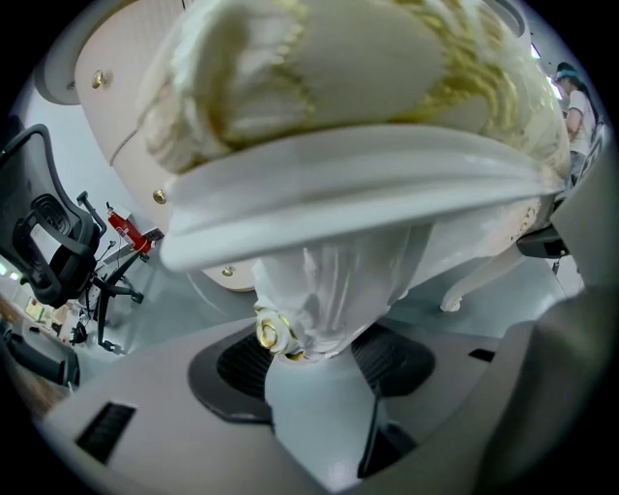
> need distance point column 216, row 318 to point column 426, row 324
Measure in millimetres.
615
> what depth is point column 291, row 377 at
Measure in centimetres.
27.3
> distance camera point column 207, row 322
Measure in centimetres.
38.1
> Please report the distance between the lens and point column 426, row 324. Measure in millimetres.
304
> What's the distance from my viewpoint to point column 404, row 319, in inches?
12.8
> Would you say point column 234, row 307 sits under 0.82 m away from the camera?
Yep.
